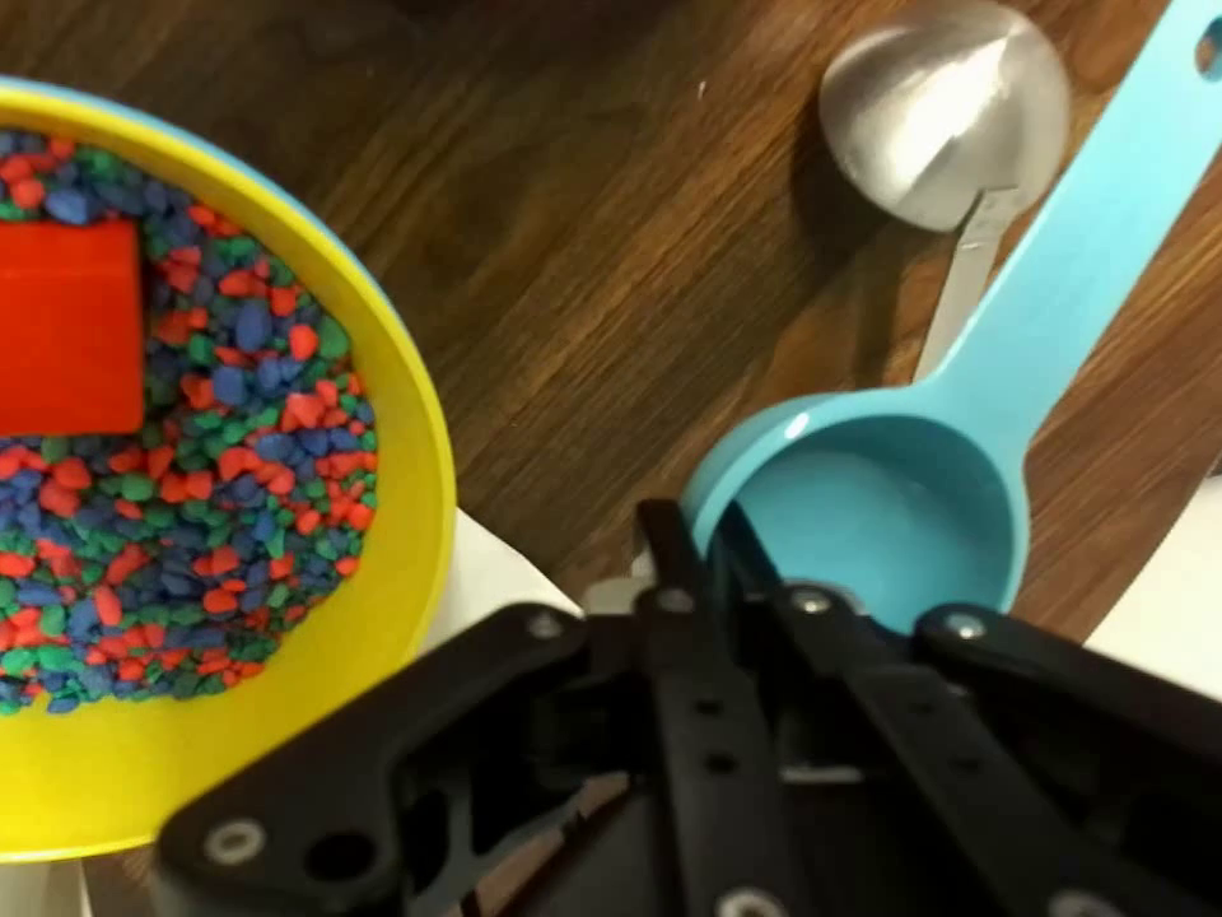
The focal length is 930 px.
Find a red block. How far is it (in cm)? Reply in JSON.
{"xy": [45, 333], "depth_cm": 15.0}
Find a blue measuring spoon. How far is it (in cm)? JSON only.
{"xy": [968, 408], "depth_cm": 16.0}
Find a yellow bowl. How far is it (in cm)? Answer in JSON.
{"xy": [407, 497], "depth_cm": 22.1}
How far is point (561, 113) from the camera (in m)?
0.25
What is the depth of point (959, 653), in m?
0.12
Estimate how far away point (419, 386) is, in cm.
19.4
